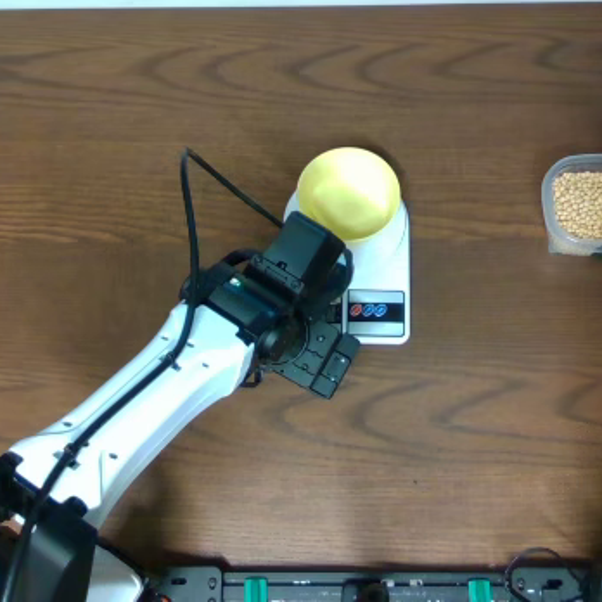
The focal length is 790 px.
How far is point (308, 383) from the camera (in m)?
0.74
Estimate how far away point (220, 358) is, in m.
0.54
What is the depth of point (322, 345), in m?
0.74
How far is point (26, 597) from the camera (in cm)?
41.9
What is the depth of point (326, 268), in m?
0.66
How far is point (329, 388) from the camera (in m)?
0.76
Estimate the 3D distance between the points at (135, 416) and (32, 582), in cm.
11.0
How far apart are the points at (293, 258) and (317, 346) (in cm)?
13.7
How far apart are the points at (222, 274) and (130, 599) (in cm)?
29.7
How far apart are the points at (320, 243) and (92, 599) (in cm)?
32.2
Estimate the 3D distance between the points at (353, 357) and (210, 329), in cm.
24.6
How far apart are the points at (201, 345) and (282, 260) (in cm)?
12.9
